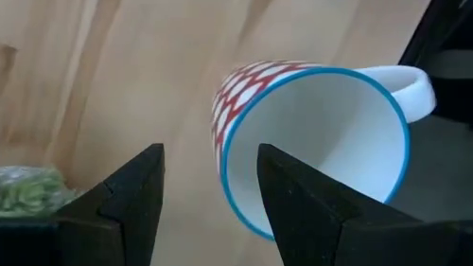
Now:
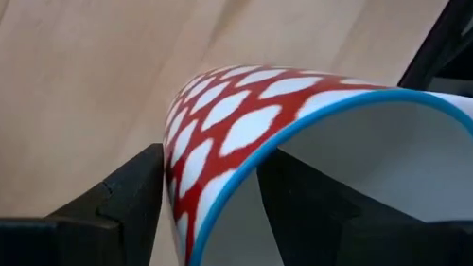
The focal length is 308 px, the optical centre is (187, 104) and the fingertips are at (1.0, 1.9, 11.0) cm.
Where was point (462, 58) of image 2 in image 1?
[461, 30]
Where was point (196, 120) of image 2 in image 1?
[229, 106]
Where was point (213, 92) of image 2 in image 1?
[241, 84]
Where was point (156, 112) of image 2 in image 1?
[205, 96]
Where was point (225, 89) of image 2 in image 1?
[248, 82]
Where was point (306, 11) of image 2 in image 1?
[310, 15]
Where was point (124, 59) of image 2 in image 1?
[181, 61]
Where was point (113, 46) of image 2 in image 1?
[174, 53]
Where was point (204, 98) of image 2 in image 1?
[235, 90]
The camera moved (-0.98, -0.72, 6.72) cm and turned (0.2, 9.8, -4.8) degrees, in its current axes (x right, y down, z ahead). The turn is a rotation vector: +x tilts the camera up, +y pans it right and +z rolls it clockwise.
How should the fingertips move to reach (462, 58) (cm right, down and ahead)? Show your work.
In image 1: (461, 30)
Lens distortion: small
Corrected for the turn = (461, 30) rotated by (-0.2, -9.8, 4.8) degrees = (383, 58)
Disparity in x = 383 - 462 = -79 px
Pixels from centre = 383 - 187 = 196 px
Depth = (focal length · move right - pixels from centre · move ahead) / disparity = (308 · (-0.98) - 196 · 6.72) / (-79) = (-301.84 - 1317.12) / (-79) = -1618.96 / (-79) = 20.5 cm
Right of the camera ≈ 18.6 cm
Down from the camera ≈ -3.2 cm
From the fingertips = (right, down, depth) - fingertips = (18.6, -3.2, 20.5) - (1.0, 1.9, 11.0) = (17.6, -5.1, 9.5) cm
Between the fingers? no
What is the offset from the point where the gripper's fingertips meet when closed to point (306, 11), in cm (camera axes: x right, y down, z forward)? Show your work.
In image 1: (310, 15)
Lens distortion: small
Corrected for the turn = (310, 15) rotated by (-0.2, -9.8, 4.8) degrees = (259, 29)
Disparity in x = 259 - 306 = -47 px
Pixels from centre = 259 - 187 = 72 px
Depth = (focal length · move right - pixels from centre · move ahead) / disparity = (308 · (-0.98) - 72 · 6.72) / (-47) = (-301.84 - 483.84) / (-47) = -785.68 / (-47) = 16.7 cm
Right of the camera = (x - centre x) · depth / focal length = (306 - 187) · 16.7 / 308 = 6.5 cm
Down from the camera = (y - centre y) · depth / focal length = (11 - 104) · 16.7 / 308 = -5.0 cm
From the fingertips = (right, down, depth) - fingertips = (6.5, -5.0, 16.7) - (1.0, 1.9, 11.0) = (5.5, -6.9, 5.7) cm
Between the fingers? no
